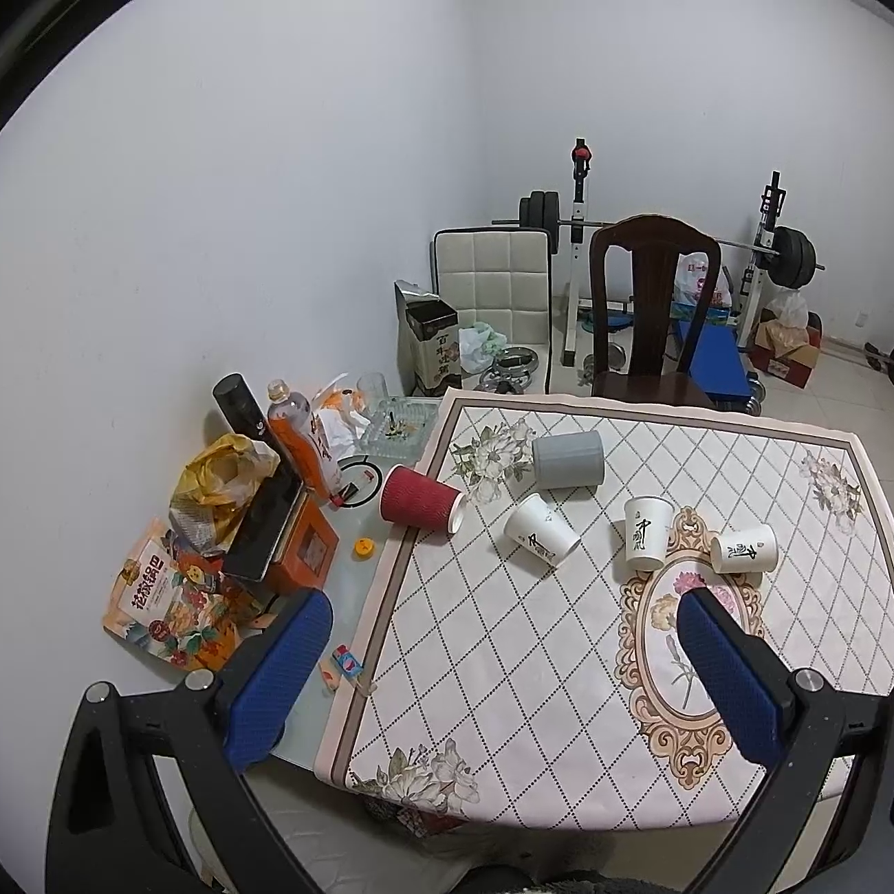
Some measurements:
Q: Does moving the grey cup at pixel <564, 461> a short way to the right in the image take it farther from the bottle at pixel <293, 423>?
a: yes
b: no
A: a
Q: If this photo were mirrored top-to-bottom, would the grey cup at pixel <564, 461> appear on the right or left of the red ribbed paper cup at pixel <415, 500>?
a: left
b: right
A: b
